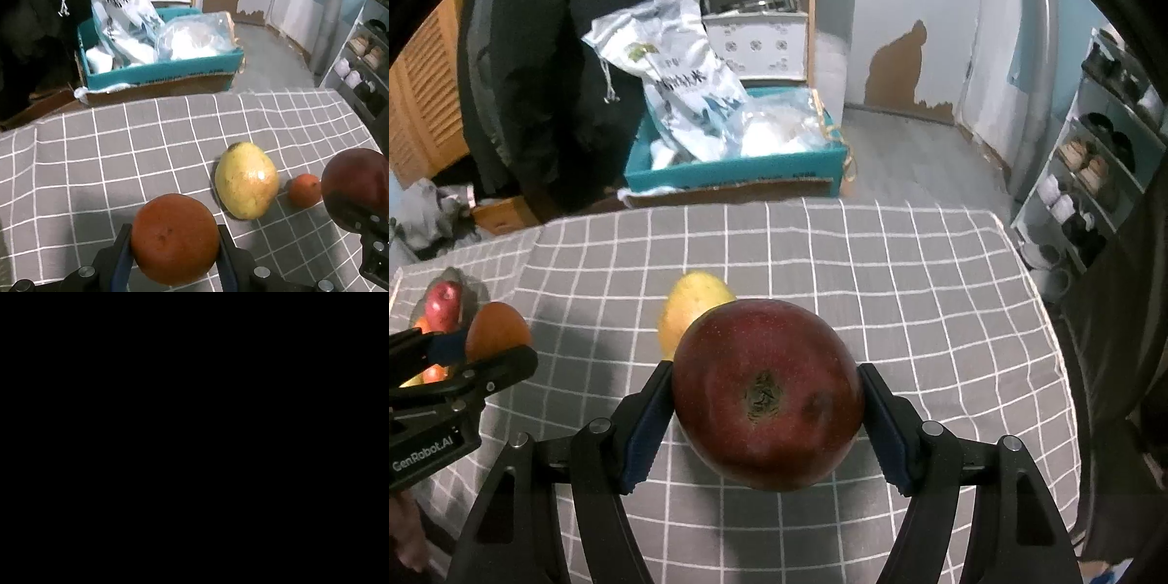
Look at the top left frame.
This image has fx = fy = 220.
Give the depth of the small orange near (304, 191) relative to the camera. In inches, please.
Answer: 9.3 in
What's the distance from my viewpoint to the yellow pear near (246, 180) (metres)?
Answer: 0.205 m
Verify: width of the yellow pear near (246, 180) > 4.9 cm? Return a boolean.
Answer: true
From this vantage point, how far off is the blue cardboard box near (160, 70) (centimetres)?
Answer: 40.1 cm
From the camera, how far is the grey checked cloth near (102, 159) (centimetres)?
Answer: 25.2 cm
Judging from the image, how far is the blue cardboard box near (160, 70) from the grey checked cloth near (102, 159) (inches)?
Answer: 9.5 in
